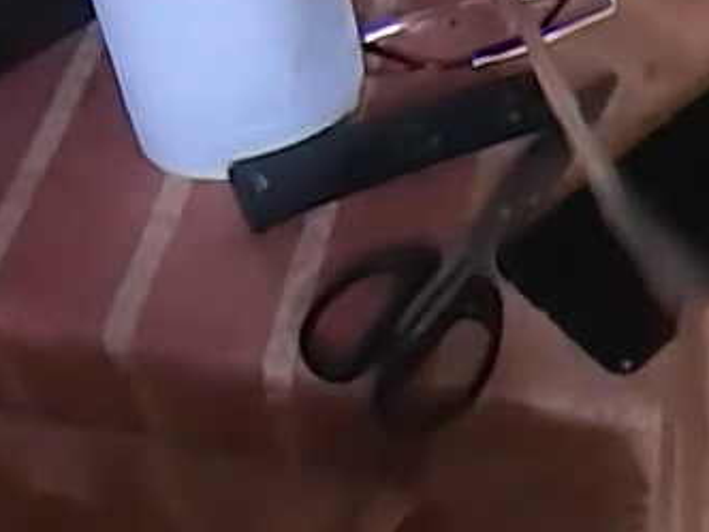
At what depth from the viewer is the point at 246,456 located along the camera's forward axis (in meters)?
0.604

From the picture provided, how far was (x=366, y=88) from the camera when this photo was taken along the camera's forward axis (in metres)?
0.603

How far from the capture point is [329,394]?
0.531 meters

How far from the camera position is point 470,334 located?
0.531 metres

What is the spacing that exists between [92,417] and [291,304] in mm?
132

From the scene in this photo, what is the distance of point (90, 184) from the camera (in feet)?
1.927

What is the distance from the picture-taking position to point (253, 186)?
21.68 inches

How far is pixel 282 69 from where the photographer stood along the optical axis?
536 millimetres

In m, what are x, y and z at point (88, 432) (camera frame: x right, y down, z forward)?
(-0.124, 0.077, 0.633)

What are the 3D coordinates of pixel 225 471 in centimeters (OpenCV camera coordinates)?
(-5.9, 9.4, 62.4)

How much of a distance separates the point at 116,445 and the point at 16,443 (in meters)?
0.055

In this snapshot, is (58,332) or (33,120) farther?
(33,120)

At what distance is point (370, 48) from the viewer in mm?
607

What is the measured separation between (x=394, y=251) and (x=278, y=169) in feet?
0.205

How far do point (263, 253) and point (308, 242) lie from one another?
19 millimetres

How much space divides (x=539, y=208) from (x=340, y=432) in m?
0.126

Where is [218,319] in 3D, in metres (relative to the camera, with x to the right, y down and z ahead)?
(-0.055, 0.021, 0.546)

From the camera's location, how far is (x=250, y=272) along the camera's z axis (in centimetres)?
55.6

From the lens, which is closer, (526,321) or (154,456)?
(526,321)

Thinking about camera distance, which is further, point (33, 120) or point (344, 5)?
point (33, 120)

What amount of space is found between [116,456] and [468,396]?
8.17 inches
